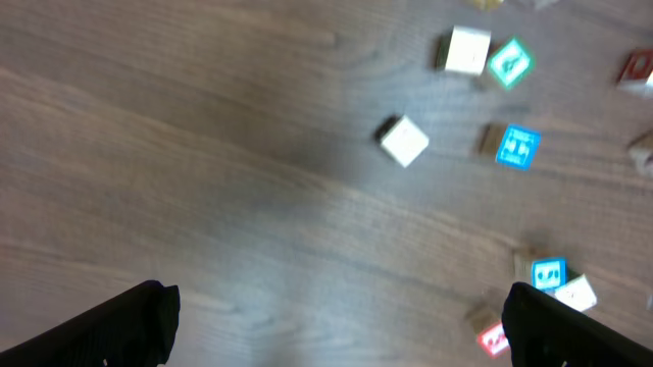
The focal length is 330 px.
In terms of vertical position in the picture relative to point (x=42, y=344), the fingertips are further up.
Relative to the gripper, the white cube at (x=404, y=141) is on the right.
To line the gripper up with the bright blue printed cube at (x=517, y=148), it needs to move 15.9cm to the right.
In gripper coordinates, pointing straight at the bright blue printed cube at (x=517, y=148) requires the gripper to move down.
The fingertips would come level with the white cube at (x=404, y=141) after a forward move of 19.3cm.
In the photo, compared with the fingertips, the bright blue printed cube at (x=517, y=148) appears higher.
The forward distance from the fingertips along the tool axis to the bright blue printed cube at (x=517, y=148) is 19.1cm.
